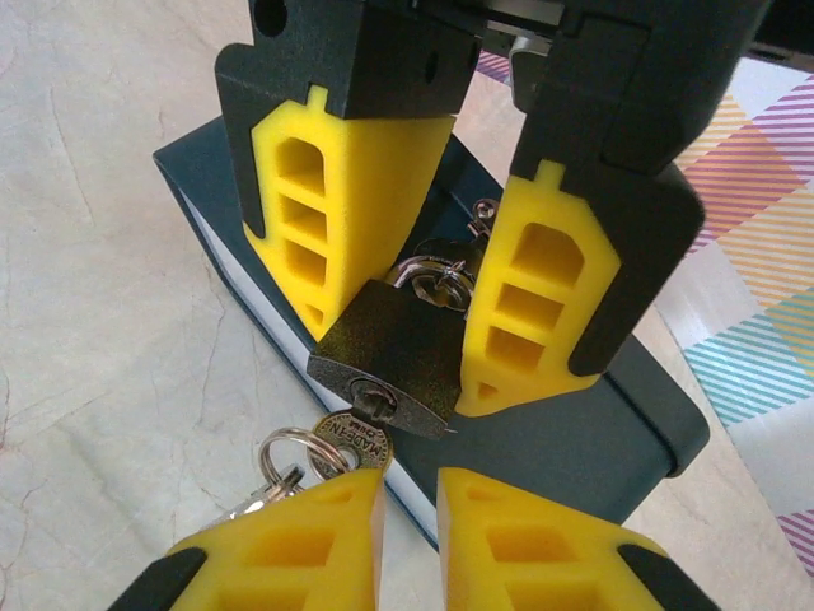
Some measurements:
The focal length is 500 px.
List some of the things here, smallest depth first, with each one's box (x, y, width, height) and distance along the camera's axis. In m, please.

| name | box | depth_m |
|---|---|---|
| brass key | [308, 381, 86, 99] | 0.123 |
| colorful patterned cloth | [656, 60, 158, 517] | 0.490 |

